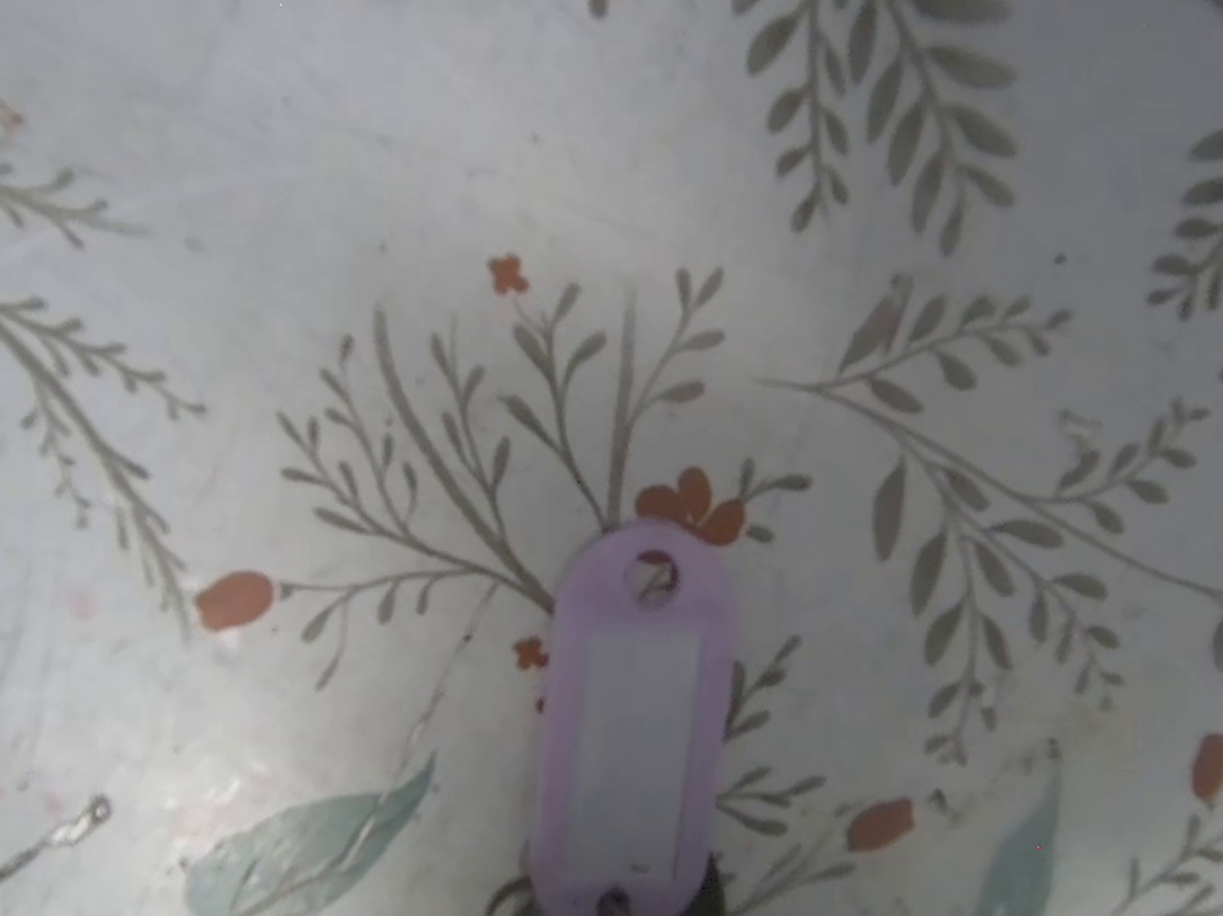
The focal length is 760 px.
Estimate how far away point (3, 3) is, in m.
0.070
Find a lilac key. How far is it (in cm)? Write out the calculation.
Pixel: (639, 681)
Endpoints: (616, 915), (654, 523)
Apparent size = √((654 - 616)² + (915 - 523)²) = 394 px
True size ≈ 4.8 cm
Distance = focal length · true size / apparent size = 760 · 4.8 / 394 = 9.3 cm
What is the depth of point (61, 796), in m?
0.085
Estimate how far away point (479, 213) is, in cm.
8.0
